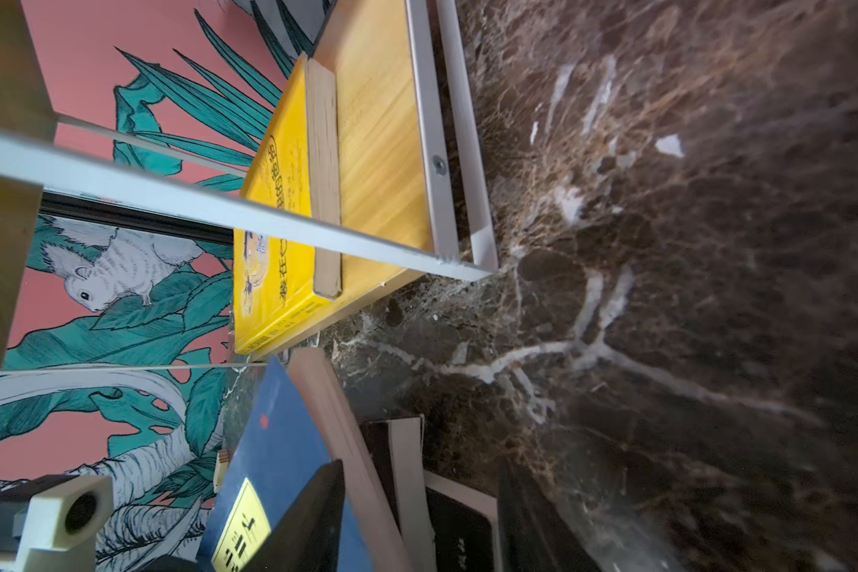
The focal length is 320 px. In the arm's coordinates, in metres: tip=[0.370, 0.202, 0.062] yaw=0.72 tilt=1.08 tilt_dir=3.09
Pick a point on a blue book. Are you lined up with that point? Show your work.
Blue book: pixel (279, 455)
Going straight down, the gripper lands at: (520, 451)
Offset right in the picture ≈ -0.085 m
Offset up in the picture ≈ -0.009 m
Picture right, in the arm's axes = (cos(yaw), sin(yaw)) = (cos(0.72), sin(0.72)) = (0.752, 0.659)
Picture up, in the arm's axes = (-sin(yaw), cos(yaw)) = (-0.659, 0.752)
Move = offset right × picture right + offset up × picture up = -0.085 × (0.752, 0.659) + (-0.009) × (-0.659, 0.752) = (-0.058, -0.063) m
Goal = tip + move = (0.370, 0.202) + (-0.058, -0.063) = (0.312, 0.139) m
Length of the move = √((-0.058)² + (-0.063)²) = 0.086 m
Lined up (within 0.02 m)? 0.086 ≥ 0.02, so no
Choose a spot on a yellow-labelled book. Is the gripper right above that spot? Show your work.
Yellow-labelled book: pixel (285, 274)
Going straight down, the gripper lands at: (520, 451)
Offset right in the picture ≈ -0.131 m
Offset up in the picture ≈ 0.083 m
Picture right, in the arm's axes = (cos(yaw), sin(yaw)) = (cos(0.72), sin(0.72)) = (0.752, 0.659)
Picture up, in the arm's axes = (-sin(yaw), cos(yaw)) = (-0.659, 0.752)
Move = offset right × picture right + offset up × picture up = -0.131 × (0.752, 0.659) + 0.083 × (-0.659, 0.752) = (-0.153, -0.024) m
Goal = tip + move = (0.370, 0.202) + (-0.153, -0.024) = (0.217, 0.178) m
Length of the move = √((-0.153)² + (-0.024)²) = 0.155 m
Lined up (within 0.02 m)? 0.155 ≥ 0.02, so no
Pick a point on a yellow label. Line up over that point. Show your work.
Yellow label: pixel (247, 529)
Going straight down, the gripper lands at: (520, 451)
Offset right in the picture ≈ -0.126 m
Offset up in the picture ≈ -0.052 m
Picture right, in the arm's axes = (cos(yaw), sin(yaw)) = (cos(0.72), sin(0.72)) = (0.752, 0.659)
Picture up, in the arm's axes = (-sin(yaw), cos(yaw)) = (-0.659, 0.752)
Move = offset right × picture right + offset up × picture up = -0.126 × (0.752, 0.659) + (-0.052) × (-0.659, 0.752) = (-0.060, -0.122) m
Goal = tip + move = (0.370, 0.202) + (-0.060, -0.122) = (0.310, 0.080) m
Length of the move = √((-0.060)² + (-0.122)²) = 0.136 m
Lined up to begin with (within 0.02 m)? 0.136 ≥ 0.02, so no
